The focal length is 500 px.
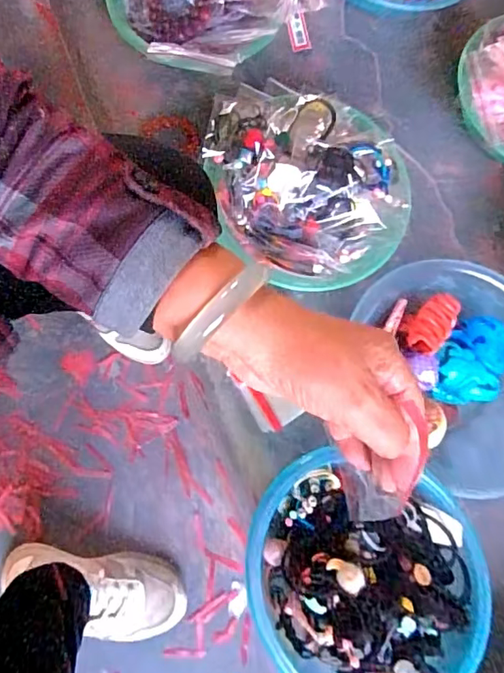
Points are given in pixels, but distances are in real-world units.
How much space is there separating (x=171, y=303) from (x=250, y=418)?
14.23 inches

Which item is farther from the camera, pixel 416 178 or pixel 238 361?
pixel 416 178

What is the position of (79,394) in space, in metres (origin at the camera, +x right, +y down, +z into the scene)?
(-0.266, 0.083, 0.760)

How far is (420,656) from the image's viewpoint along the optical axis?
563 mm

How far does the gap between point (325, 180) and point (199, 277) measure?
350mm

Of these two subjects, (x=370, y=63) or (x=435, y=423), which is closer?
(x=435, y=423)

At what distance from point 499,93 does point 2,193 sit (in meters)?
0.61

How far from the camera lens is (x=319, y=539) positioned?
1.936ft

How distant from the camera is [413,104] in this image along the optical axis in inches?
28.76

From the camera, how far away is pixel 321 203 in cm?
56.3

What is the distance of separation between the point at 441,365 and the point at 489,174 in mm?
273

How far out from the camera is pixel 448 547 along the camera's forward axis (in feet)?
1.97

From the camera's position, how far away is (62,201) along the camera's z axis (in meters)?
0.27

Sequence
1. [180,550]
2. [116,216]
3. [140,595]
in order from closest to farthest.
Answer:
[116,216] < [140,595] < [180,550]

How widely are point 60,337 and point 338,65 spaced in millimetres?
592

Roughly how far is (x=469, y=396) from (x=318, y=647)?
30.4 centimetres

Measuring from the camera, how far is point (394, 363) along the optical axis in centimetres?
29.6

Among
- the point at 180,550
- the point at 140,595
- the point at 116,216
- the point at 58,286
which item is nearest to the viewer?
the point at 116,216

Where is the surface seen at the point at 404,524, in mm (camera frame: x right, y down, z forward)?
(141, 175, 591)

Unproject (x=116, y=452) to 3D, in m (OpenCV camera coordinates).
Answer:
(-0.207, 0.163, 0.768)

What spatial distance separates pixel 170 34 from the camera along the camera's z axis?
0.59 metres

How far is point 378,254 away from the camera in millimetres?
584

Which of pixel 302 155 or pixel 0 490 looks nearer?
pixel 302 155
